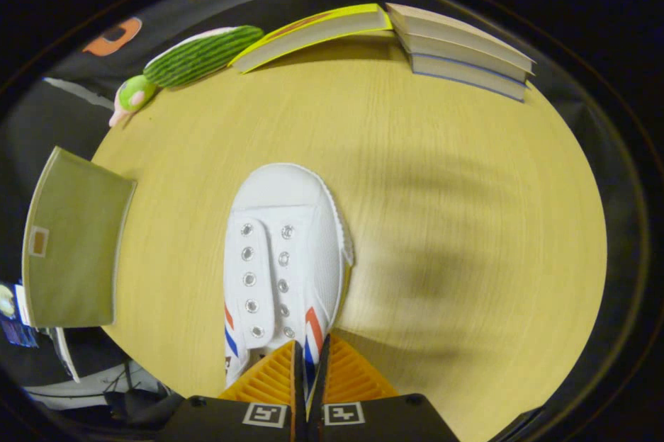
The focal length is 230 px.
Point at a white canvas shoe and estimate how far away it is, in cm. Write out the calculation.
Location: (288, 246)
Opposite edges: (224, 271), (344, 284)
Apparent size = sqrt((344 - 224)^2 + (284 - 271)^2) = 121 px
Real size: about 8.1 cm
Depth = focal length * real size / apparent size = 230 * 8.1 / 121 = 15.4 cm
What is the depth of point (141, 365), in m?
0.215
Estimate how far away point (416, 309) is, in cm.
15.8
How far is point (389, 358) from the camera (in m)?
0.153
